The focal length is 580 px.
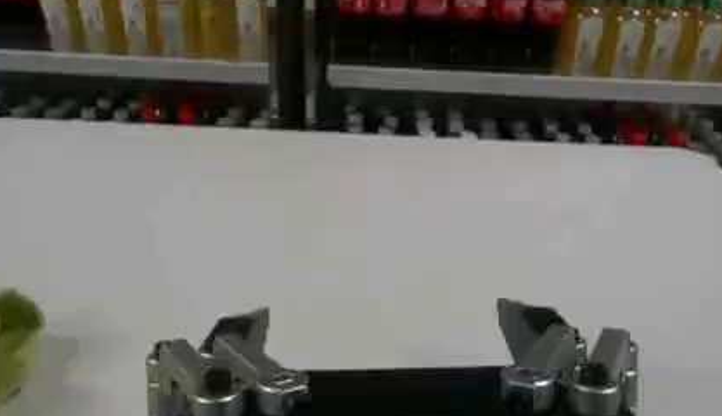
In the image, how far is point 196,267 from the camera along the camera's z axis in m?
0.390

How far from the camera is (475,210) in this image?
47.8 cm

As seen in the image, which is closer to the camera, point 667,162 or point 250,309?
point 250,309

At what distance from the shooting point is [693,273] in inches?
16.12

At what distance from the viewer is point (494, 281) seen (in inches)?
15.41

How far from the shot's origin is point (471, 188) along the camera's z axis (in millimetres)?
514

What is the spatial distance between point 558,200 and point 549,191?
0.016 m

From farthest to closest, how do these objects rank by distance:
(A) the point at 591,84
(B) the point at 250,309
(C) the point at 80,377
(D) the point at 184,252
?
(A) the point at 591,84 > (D) the point at 184,252 > (B) the point at 250,309 > (C) the point at 80,377

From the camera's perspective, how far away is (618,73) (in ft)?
3.490

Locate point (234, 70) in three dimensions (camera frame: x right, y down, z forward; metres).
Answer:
(-0.233, -0.254, 1.060)

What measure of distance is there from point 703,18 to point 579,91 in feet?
0.828

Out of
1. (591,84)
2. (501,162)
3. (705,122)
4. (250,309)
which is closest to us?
(250,309)

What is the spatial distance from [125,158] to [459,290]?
337mm

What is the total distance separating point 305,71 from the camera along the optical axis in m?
1.006

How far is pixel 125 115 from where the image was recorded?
1209mm

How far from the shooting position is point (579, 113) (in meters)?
1.298

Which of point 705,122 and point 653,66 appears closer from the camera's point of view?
point 653,66

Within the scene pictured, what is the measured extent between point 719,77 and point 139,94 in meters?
1.205

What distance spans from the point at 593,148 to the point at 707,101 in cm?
61.3

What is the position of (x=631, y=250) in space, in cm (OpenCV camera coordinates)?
(20.6, 3.2, 43.2)

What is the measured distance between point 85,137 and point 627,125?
3.409 ft

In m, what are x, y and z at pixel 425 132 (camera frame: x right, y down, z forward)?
(0.128, -0.151, 1.144)
